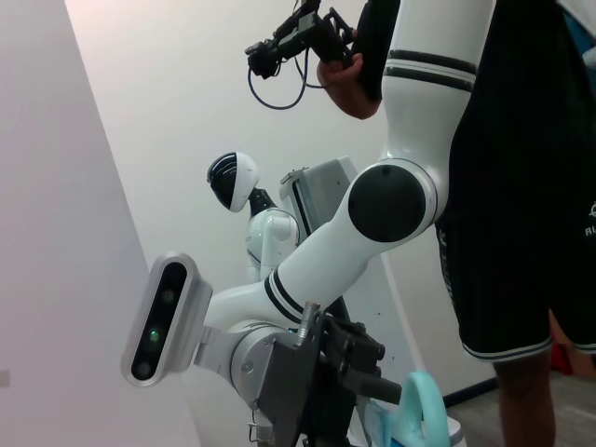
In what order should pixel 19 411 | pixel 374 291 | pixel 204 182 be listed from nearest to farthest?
1. pixel 19 411
2. pixel 374 291
3. pixel 204 182

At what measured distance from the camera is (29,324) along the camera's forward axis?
681 mm

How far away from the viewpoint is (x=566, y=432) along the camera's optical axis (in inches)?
89.04

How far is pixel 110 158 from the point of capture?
0.724 meters

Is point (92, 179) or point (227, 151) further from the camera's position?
point (227, 151)

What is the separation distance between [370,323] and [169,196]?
101.2 cm

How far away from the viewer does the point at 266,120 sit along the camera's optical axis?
2594 mm

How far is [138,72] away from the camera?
248.6cm

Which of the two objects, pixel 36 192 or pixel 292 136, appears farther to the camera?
pixel 292 136

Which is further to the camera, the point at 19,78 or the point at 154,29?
the point at 154,29

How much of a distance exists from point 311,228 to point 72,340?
1.327 metres

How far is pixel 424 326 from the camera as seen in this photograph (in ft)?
9.564

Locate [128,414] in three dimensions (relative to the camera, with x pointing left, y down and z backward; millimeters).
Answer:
(201, 232, -702)

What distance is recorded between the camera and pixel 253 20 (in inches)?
104.30

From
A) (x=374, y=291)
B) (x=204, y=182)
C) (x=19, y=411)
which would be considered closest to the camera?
(x=19, y=411)

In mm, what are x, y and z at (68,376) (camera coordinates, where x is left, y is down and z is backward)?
(268, 181, -688)

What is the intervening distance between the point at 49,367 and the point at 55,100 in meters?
0.327

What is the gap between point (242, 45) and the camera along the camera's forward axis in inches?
103.21

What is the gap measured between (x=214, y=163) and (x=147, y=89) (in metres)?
0.712

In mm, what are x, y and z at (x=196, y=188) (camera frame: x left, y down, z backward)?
(403, -160, -2418)

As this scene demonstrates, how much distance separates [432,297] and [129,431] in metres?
2.403

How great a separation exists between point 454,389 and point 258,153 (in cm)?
159.9

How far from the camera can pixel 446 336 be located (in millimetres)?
2946
